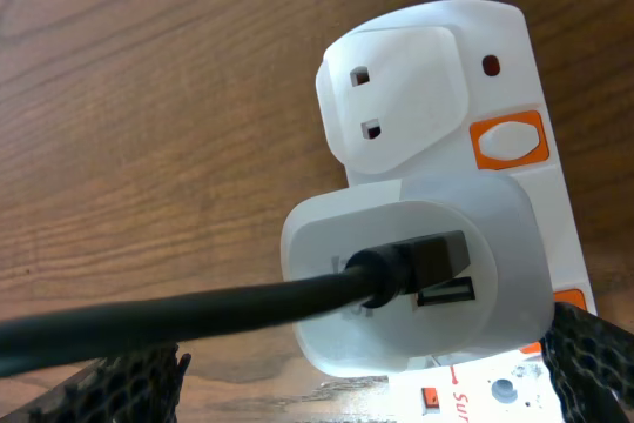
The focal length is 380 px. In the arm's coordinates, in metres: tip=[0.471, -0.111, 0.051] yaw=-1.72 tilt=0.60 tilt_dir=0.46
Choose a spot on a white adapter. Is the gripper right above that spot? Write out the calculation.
White adapter: at (410, 335)
Going straight down, the gripper lands at: (344, 349)
Gap right in the picture: about 0.017 m
Gap up in the picture: about 0.005 m
Picture right, in the arm's axes = (cos(yaw), sin(yaw)) = (cos(-1.72), sin(-1.72)) = (-0.149, -0.989)
Picture up, in the arm's axes = (-sin(yaw), cos(yaw)) = (0.989, -0.149)
Move = gap right * picture right + gap up * picture up = 0.017 * (-0.149, -0.989) + 0.005 * (0.989, -0.149) = (0.002, -0.018) m
New position = tip + move = (0.471, -0.111) + (0.002, -0.018) = (0.473, -0.129) m
Distance to move = sqrt(0.002^2 + (-0.018)^2) = 0.018 m
Lined up (within 0.02 m)? 0.018 < 0.02, so yes
